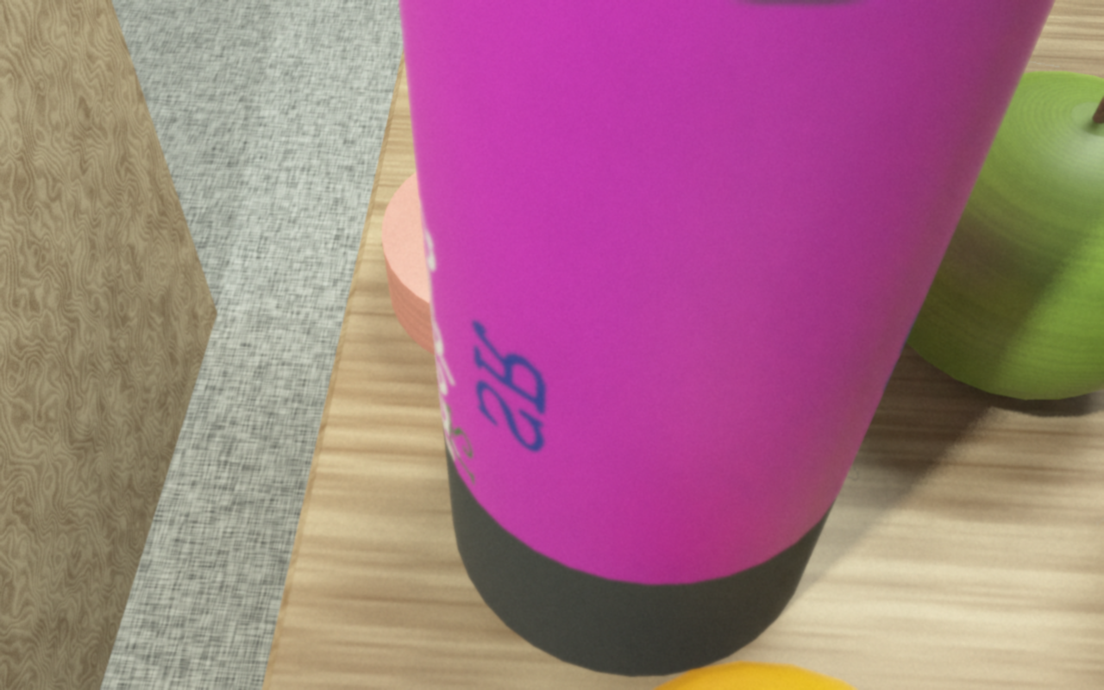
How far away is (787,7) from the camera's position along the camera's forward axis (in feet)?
0.31

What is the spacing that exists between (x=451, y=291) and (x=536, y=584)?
0.07 meters

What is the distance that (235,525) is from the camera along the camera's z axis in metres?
0.97

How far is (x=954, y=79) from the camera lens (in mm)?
107

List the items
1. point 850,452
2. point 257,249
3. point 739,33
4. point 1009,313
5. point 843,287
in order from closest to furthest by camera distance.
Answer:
point 739,33
point 843,287
point 850,452
point 1009,313
point 257,249

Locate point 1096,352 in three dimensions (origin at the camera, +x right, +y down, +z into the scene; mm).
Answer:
(106, 1, 216)

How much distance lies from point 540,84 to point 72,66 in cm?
75.9

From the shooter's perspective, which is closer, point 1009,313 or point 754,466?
point 754,466

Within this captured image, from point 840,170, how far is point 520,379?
5.6 centimetres

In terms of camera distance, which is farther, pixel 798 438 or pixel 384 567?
pixel 384 567

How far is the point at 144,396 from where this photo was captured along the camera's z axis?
3.064 ft

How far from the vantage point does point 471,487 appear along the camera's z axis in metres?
0.19

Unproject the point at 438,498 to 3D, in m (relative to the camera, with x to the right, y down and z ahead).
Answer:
(-0.024, 0.033, 0.236)

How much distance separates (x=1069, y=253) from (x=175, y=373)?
91.0 cm

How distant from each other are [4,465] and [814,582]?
62.8cm

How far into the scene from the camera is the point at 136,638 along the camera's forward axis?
902 mm

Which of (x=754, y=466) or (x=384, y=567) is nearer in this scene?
(x=754, y=466)

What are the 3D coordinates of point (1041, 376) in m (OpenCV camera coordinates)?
(0.099, 0.006, 0.224)

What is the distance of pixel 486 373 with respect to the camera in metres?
0.16

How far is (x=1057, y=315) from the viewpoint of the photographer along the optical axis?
0.21 metres

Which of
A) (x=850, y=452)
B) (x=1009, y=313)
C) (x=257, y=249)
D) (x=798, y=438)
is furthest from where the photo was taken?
(x=257, y=249)

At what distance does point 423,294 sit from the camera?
0.806 feet

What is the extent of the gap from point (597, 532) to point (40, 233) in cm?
67.2
